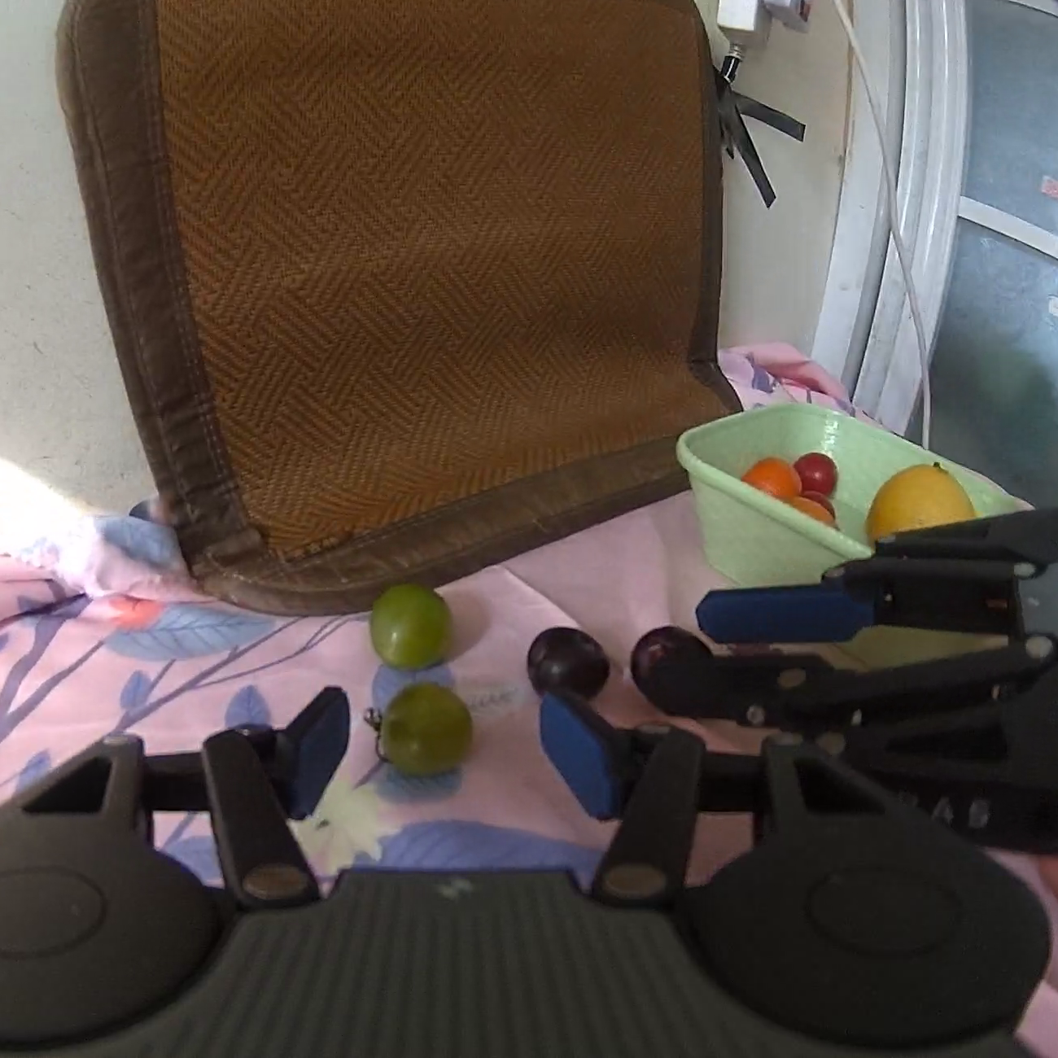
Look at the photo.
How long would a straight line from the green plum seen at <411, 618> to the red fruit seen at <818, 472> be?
approx. 25.8 centimeters
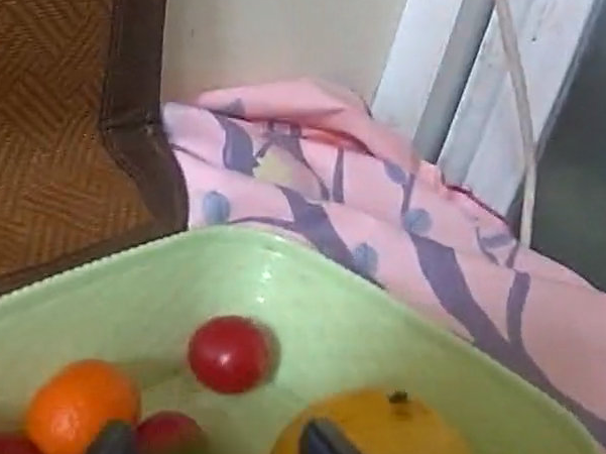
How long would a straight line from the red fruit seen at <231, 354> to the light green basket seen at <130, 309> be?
approx. 3.9 centimeters
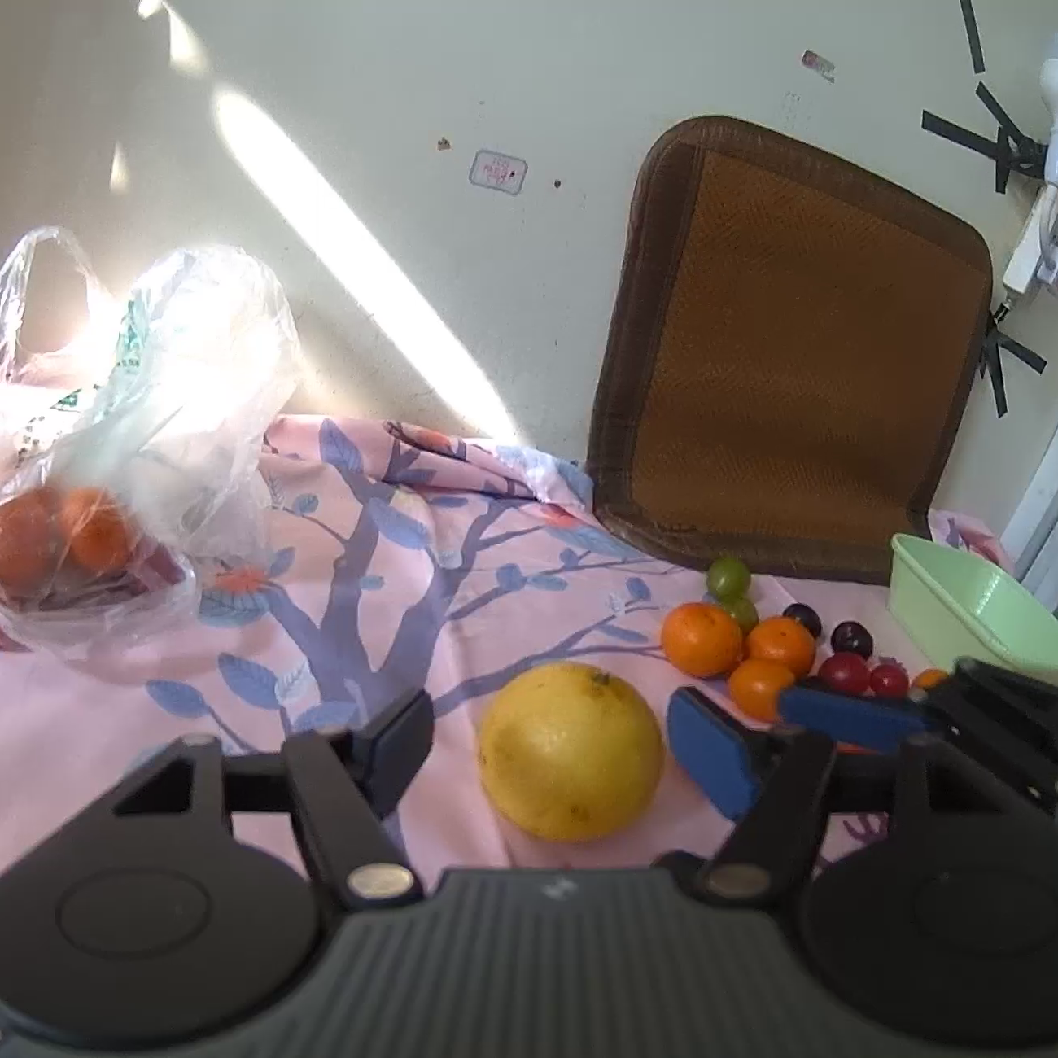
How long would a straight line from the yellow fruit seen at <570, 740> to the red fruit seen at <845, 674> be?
approx. 20.0 centimeters
